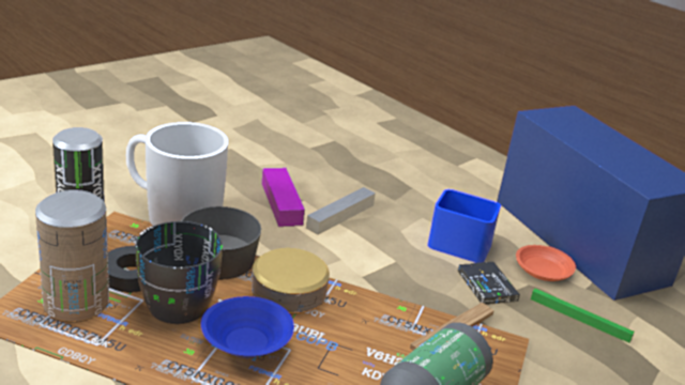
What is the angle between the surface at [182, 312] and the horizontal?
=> 75°
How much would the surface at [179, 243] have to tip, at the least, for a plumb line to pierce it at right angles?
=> 86°
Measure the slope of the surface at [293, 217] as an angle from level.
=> 90°
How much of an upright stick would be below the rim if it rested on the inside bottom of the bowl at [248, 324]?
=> 2 centimetres
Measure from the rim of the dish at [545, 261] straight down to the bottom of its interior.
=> 1 centimetre
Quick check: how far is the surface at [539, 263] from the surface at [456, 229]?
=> 12 centimetres
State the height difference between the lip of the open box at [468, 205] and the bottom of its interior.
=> 6 centimetres
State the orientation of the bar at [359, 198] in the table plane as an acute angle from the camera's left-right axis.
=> 50°
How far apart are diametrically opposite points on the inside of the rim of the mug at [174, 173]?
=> 9 centimetres
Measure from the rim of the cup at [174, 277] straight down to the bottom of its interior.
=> 7 centimetres
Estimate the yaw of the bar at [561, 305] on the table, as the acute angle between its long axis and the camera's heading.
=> 60°
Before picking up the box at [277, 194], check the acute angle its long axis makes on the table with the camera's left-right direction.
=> 74°
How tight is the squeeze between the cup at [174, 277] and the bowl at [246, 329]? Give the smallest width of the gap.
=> 1 centimetre
